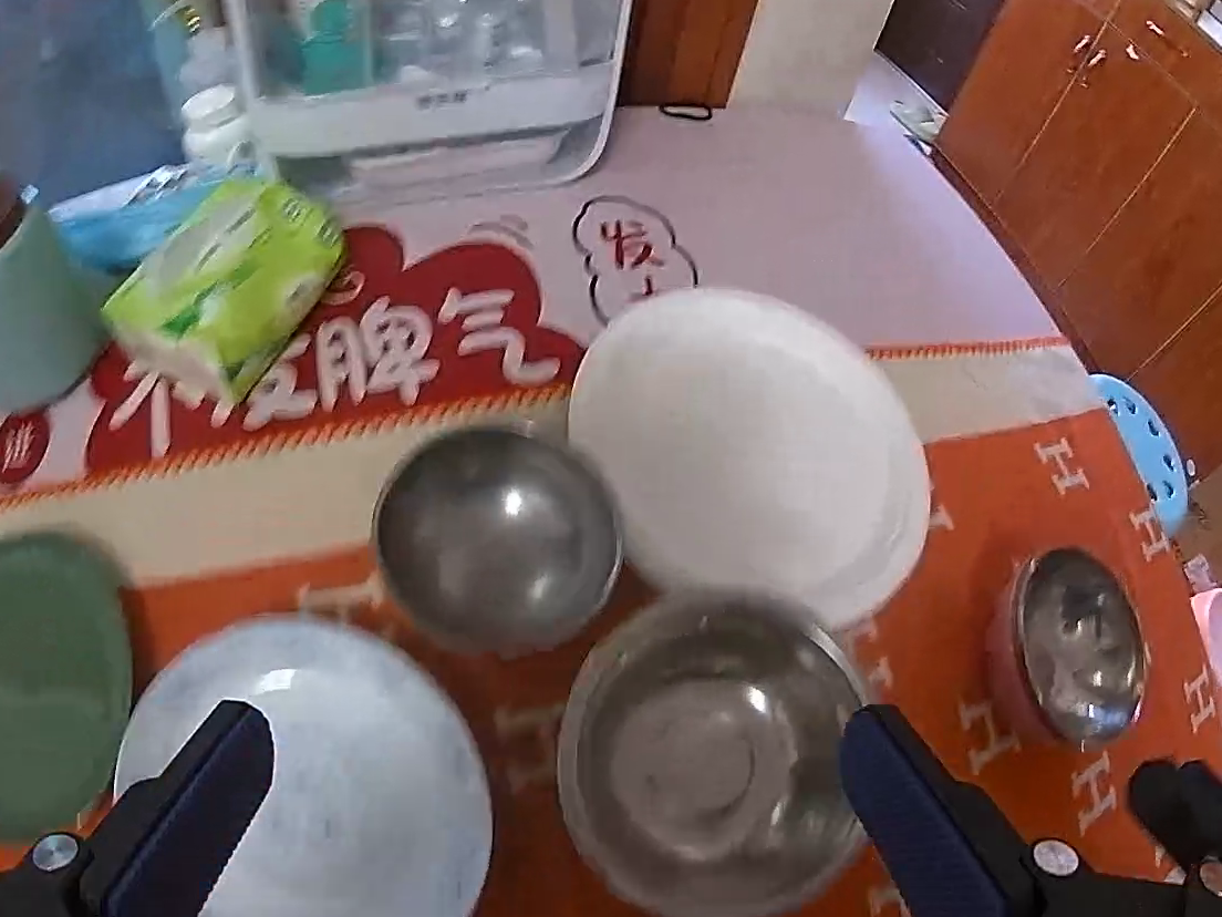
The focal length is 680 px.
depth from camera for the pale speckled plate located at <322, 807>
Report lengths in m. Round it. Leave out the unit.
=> 0.28
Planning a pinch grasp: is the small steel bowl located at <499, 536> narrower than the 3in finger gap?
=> no
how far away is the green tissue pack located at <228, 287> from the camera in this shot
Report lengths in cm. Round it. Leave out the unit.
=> 33
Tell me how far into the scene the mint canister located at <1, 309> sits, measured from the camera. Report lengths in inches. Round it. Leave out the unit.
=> 11
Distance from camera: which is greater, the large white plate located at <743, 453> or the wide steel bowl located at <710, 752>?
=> large white plate
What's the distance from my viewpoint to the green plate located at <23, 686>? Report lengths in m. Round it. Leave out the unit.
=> 0.28
